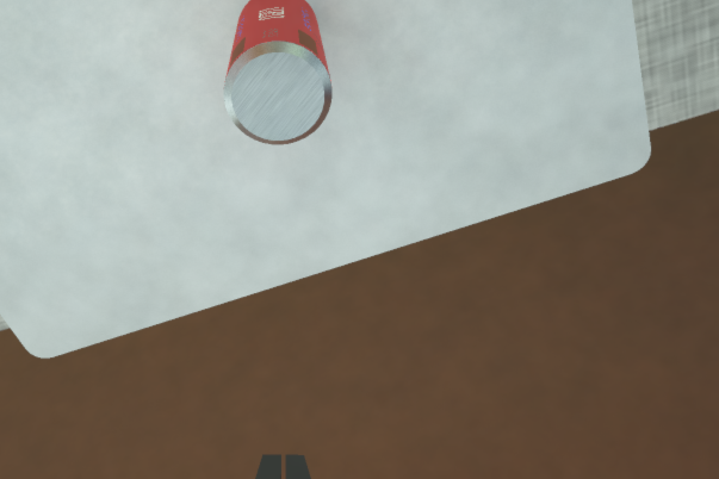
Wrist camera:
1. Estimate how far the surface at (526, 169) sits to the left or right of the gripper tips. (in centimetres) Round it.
18 cm to the right.
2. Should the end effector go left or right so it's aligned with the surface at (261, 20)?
Left.
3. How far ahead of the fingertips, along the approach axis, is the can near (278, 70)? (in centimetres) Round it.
21 cm.
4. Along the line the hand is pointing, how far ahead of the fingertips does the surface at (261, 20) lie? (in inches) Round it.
10 in.
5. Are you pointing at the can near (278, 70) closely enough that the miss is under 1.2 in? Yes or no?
Yes.
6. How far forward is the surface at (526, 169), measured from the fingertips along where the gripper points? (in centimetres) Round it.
35 cm.
